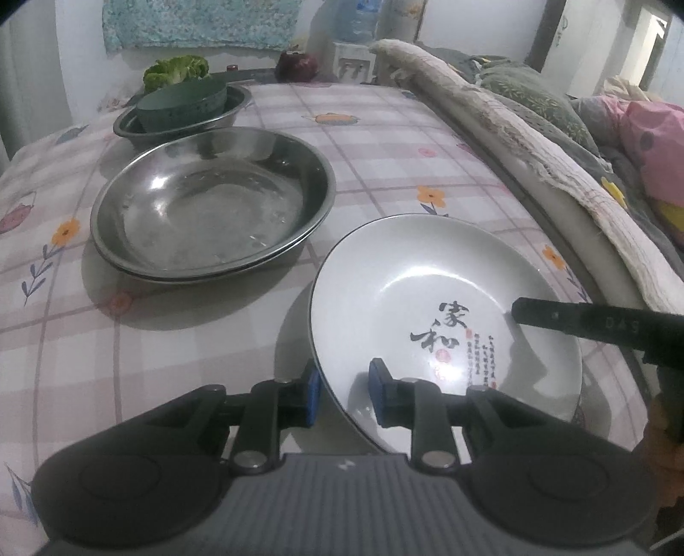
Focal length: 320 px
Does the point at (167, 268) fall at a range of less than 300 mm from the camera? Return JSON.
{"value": true}

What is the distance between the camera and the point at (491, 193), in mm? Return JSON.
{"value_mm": 338}

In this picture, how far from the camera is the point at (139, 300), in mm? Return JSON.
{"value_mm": 191}

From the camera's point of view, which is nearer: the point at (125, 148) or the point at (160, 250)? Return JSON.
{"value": "point at (160, 250)"}

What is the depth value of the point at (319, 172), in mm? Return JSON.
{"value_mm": 254}

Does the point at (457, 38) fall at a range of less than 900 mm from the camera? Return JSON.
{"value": false}

